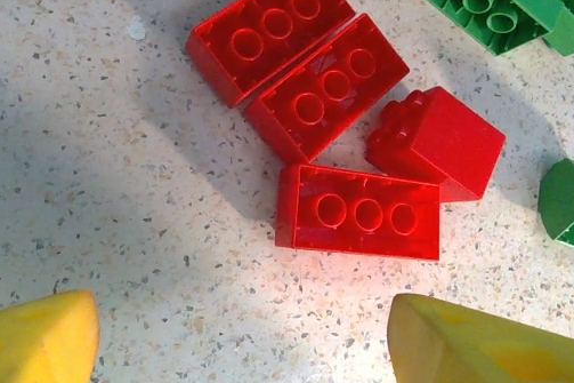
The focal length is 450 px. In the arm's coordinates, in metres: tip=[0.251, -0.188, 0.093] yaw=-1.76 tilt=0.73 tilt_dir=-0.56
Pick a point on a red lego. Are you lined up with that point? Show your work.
Red lego: at (240, 48)
Where the gripper would land if lowered straight down: (178, 283)
Offset right in the picture ~ 0.018 m
Offset up in the picture ~ 0.089 m
Picture right, in the arm's axes = (cos(yaw), sin(yaw)) = (cos(-1.76), sin(-1.76)) = (-0.188, -0.982)
Picture up, in the arm's axes = (-sin(yaw), cos(yaw)) = (0.982, -0.188)
Move = offset right * picture right + offset up * picture up = 0.018 * (-0.188, -0.982) + 0.089 * (0.982, -0.188) = (0.084, -0.034) m
Target = tip + move = (0.251, -0.188) + (0.084, -0.034) = (0.335, -0.222) m
Length of the move = sqrt(0.084**2 + (-0.034)**2) = 0.091 m
Lined up (within 0.02 m)? 0.091 >= 0.02, so no
